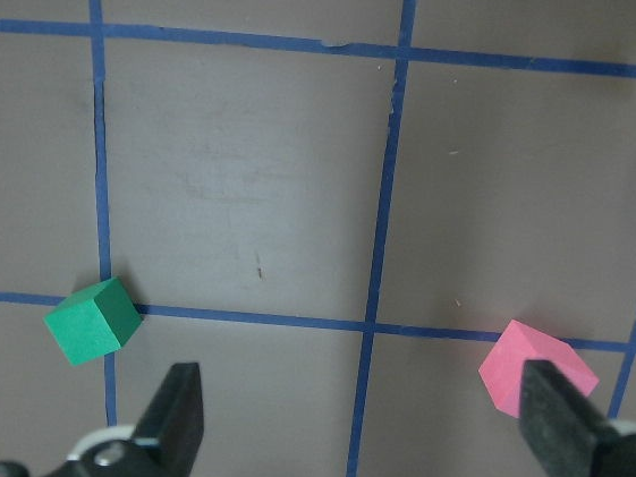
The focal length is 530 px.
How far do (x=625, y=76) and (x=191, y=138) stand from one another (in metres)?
0.35

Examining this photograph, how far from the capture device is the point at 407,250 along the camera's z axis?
0.46 meters

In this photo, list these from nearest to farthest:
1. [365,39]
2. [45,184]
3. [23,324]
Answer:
1. [365,39]
2. [45,184]
3. [23,324]

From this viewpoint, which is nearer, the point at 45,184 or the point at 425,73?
the point at 425,73

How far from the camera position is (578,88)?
415 millimetres

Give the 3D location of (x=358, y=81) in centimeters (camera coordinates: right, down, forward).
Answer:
(3.2, -12.4, 41.9)

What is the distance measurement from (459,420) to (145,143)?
0.38 m

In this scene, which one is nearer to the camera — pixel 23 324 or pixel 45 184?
pixel 45 184

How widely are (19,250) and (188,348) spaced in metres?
0.17

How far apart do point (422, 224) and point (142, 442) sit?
0.37 meters

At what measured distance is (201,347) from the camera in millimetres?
492

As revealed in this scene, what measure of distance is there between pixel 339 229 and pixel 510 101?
0.17m

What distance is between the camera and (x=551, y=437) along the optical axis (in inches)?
4.85

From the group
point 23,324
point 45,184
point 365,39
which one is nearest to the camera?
point 365,39

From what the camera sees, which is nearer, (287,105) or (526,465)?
(287,105)

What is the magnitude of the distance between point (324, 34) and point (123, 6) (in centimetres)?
15.6

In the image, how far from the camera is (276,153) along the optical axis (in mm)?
438

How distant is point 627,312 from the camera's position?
46.7 cm

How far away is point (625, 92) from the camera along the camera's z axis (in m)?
0.41

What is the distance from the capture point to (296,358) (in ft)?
1.61

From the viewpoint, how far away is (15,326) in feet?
1.61

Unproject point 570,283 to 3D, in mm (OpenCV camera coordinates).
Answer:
(221, 40, 462)

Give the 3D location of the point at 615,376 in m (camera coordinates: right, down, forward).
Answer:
(0.275, 0.128, 0.486)
